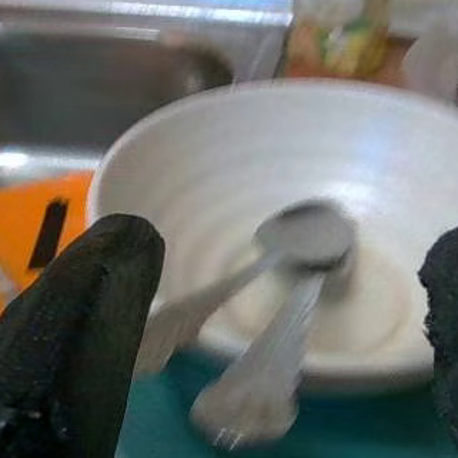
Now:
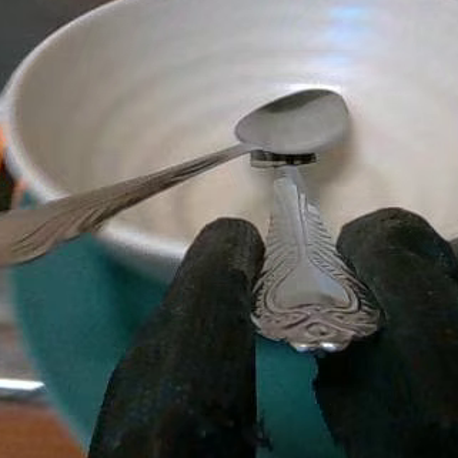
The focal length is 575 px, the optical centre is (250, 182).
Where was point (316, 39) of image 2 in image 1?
[349, 145]
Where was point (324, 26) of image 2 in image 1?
[357, 135]
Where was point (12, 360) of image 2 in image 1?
hidden
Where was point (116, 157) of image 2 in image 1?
[172, 241]
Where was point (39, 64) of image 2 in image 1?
[118, 161]
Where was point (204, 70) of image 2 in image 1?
[251, 166]
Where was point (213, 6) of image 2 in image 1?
[262, 111]
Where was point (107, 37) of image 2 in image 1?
[172, 136]
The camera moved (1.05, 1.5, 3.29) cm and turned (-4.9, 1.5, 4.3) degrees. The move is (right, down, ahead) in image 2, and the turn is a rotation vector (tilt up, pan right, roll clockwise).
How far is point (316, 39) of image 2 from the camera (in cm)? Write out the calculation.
Match in image 1: (349, 145)
Lens distortion: small
Corrected for the turn = (349, 145) rotated by (4.9, -1.5, -4.3) degrees = (330, 89)
Shift in y = 89 - 39 = 50 px
Pixels from centre = 89 - 182 = -93 px
Depth = (focal length * move down - pixels from centre * move ahead) / shift = (575 * 1.5 - (-93) * 3.29) / 50 = (862.5 - (-305.97)) / 50 = 1168.47 / 50 = 23.4 cm
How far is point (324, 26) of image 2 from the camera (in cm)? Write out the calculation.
Match in image 1: (357, 135)
Lens distortion: small
Corrected for the turn = (357, 135) rotated by (4.9, -1.5, -4.3) degrees = (337, 78)
Shift in y = 78 - 26 = 52 px
Pixels from centre = 78 - 182 = -104 px
Depth = (focal length * move down - pixels from centre * move ahead) / shift = (575 * 1.5 - (-104) * 3.29) / 52 = (862.5 - (-342.16)) / 52 = 1204.66 / 52 = 23.2 cm
